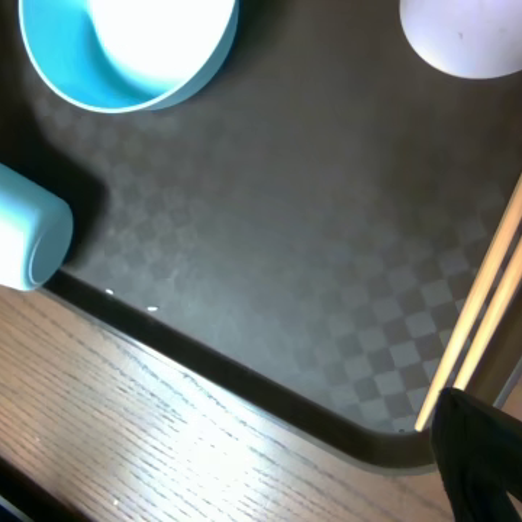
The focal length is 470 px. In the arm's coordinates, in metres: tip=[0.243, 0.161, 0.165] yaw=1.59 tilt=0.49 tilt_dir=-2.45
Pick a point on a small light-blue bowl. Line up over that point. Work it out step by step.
Small light-blue bowl: at (128, 55)
Going straight down, the gripper lands at: (293, 308)
Error right in the picture ~ -0.098 m
Error up in the picture ~ 0.145 m
Picture right, in the arm's axes = (cos(yaw), sin(yaw)) = (cos(1.59), sin(1.59)) = (-0.019, 1.000)
Picture up, in the arm's axes = (-sin(yaw), cos(yaw)) = (-1.000, -0.019)
Move = error right * picture right + error up * picture up = -0.098 * (-0.019, 1.000) + 0.145 * (-1.000, -0.019) = (-0.143, -0.101) m
New position = tip + move = (0.243, 0.161) + (-0.143, -0.101) = (0.100, 0.060) m
Length of the move = sqrt((-0.143)**2 + (-0.101)**2) = 0.175 m
Already lined up (within 0.02 m)? 0.175 >= 0.02, so no
